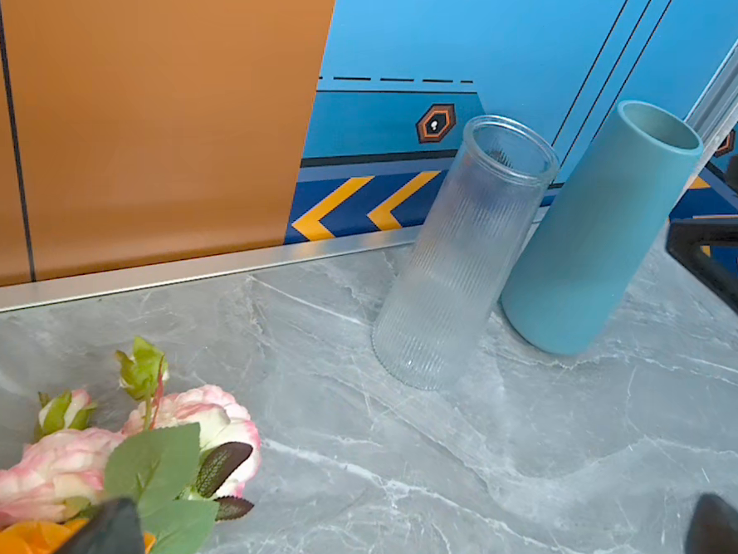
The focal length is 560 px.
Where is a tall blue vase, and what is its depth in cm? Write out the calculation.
Position in the image: (606, 217)
Opposite edges: (531, 343), (667, 113)
Size in pixels = √((667 - 531)² + (343 - 113)²) = 267 px
Physical size ≈ 22.0 cm
Depth = focal length × physical size / size in pixels = 560 × 22.0 / 267 = 46.1 cm
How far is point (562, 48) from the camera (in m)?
0.569
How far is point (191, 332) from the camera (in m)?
0.422
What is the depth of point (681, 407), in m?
0.530
